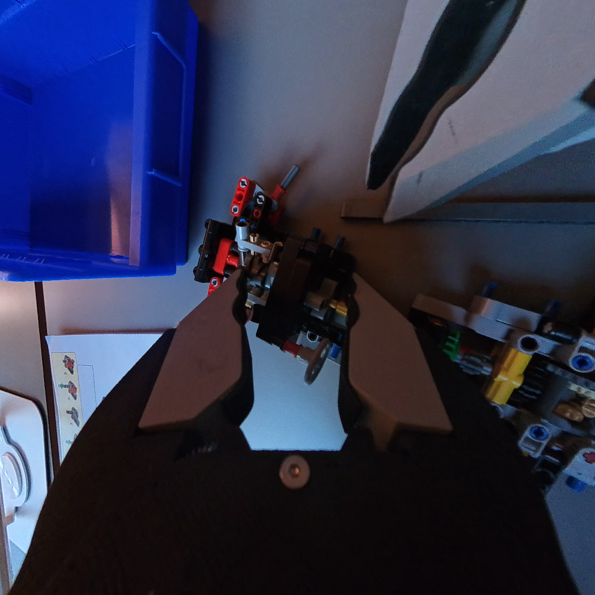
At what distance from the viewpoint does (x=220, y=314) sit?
3.87 inches

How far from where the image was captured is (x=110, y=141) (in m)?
0.238

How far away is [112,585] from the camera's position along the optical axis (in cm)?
3.7

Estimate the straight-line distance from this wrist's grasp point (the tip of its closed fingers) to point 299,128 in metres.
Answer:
0.096

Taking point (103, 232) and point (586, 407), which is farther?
point (103, 232)

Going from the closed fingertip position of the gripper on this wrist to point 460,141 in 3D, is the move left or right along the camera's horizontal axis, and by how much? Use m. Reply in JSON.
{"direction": "right", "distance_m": 0.044}

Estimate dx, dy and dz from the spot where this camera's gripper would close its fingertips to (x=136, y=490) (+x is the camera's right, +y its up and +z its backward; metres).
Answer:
(-0.030, -0.052, 0.105)

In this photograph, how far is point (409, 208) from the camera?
0.097 m

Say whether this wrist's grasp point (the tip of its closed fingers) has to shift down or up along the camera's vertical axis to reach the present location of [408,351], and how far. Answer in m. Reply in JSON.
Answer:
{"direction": "down", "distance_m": 0.033}

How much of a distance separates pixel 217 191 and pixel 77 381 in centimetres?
26.6

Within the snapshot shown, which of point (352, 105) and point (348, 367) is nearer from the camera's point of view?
point (348, 367)

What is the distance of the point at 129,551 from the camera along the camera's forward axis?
0.040 metres

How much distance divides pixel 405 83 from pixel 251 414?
204 millimetres

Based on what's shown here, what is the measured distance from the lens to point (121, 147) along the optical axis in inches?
9.16

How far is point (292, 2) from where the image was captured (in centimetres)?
16.0

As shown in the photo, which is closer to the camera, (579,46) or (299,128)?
(579,46)

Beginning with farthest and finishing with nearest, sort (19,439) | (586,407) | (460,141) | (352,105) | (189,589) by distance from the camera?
(19,439) > (352,105) > (586,407) > (460,141) > (189,589)

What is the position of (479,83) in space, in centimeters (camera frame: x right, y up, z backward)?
(4.4, 5.2, -6.1)

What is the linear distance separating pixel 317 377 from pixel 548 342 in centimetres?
11.5

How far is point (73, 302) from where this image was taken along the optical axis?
280mm

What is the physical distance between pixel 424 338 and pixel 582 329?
6.4 centimetres

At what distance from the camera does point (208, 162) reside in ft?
0.638

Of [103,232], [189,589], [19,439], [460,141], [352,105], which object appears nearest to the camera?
[189,589]

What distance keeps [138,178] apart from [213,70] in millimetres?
110

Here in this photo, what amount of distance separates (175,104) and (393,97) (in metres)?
0.148

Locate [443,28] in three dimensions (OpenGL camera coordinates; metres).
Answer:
(0.039, 0.072, -0.067)

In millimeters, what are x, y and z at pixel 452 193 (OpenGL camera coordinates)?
(52, 35, -83)
